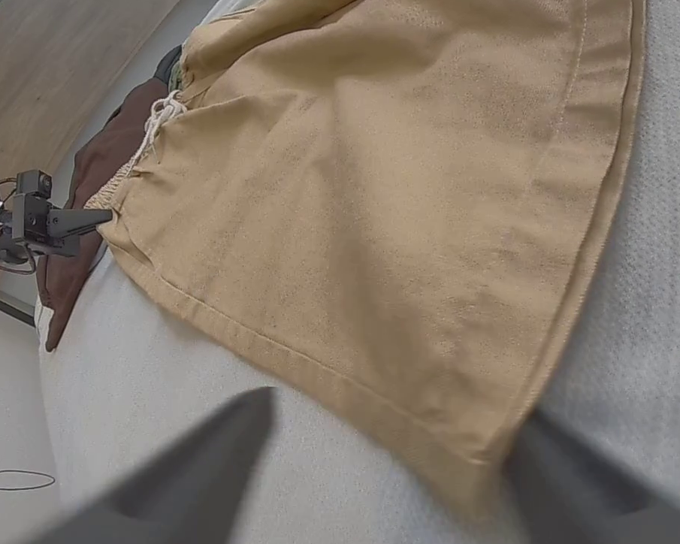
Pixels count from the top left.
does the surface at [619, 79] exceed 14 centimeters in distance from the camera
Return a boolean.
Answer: false
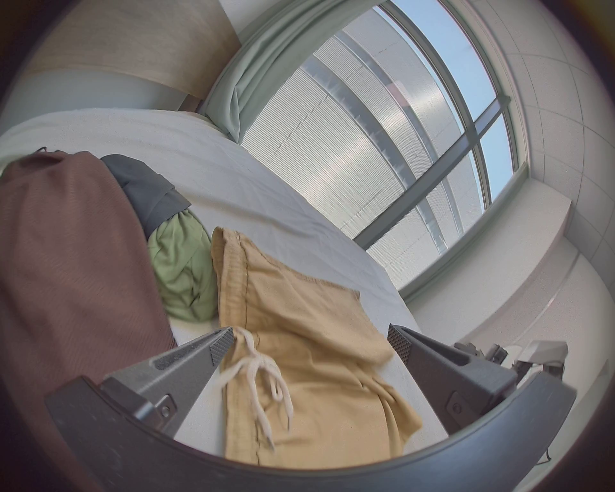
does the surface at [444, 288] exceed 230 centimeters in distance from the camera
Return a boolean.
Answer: false
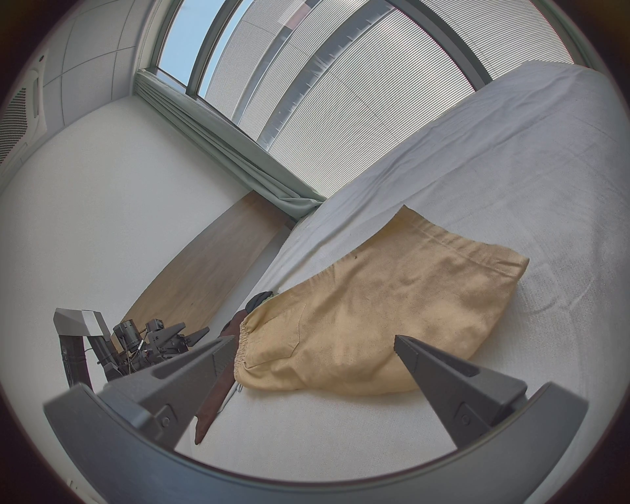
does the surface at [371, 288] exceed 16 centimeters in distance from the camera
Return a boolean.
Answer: true
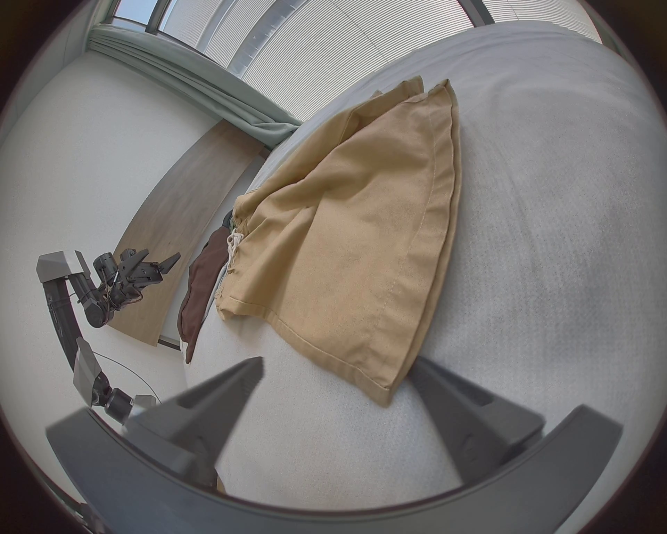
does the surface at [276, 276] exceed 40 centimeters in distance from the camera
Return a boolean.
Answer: false
